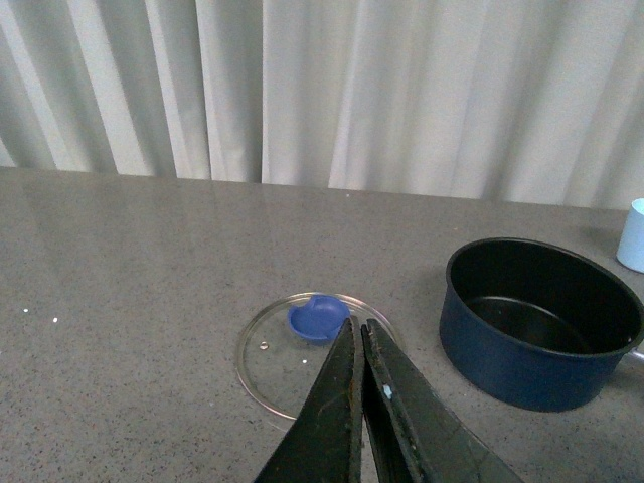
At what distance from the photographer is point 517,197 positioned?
715mm

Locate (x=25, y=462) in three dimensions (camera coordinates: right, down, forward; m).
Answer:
(-0.230, 0.167, 0.311)

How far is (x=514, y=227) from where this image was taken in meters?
0.64

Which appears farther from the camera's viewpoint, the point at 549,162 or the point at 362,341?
the point at 549,162

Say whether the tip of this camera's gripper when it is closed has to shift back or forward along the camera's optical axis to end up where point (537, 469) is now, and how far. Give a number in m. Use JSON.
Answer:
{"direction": "forward", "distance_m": 0.210}

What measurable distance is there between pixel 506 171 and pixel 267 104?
17.11 inches

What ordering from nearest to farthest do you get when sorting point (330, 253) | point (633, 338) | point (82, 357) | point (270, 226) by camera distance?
1. point (633, 338)
2. point (82, 357)
3. point (330, 253)
4. point (270, 226)

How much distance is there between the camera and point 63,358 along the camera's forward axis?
402mm

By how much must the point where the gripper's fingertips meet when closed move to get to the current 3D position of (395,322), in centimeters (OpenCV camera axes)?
(7.5, 6.3, 34.9)

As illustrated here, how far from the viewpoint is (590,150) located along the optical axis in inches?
25.92

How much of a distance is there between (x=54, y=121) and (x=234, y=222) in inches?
16.33

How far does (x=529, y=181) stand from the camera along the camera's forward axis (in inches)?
27.24

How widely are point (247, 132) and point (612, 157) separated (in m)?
0.62

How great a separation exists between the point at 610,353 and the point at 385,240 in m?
0.33

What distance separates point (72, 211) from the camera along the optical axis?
68.3cm

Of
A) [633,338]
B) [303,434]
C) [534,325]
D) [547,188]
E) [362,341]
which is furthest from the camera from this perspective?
[547,188]

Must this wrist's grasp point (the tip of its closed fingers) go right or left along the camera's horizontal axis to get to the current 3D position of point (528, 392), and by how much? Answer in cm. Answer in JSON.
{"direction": "right", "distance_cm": 16.9}

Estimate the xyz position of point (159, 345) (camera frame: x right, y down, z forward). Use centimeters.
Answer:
(-16.9, 10.2, 41.8)

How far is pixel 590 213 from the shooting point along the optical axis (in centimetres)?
68.2

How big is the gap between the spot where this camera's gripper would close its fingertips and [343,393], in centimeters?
3.1

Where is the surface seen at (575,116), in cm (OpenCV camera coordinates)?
(39.4, -20.4, 61.7)

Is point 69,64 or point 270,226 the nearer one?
point 270,226

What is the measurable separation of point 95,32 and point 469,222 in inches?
26.60

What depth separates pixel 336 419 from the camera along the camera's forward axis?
0.07 m

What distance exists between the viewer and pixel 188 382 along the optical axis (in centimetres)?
37.7

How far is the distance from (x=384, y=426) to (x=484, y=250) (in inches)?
15.89

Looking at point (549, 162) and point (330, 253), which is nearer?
point (330, 253)
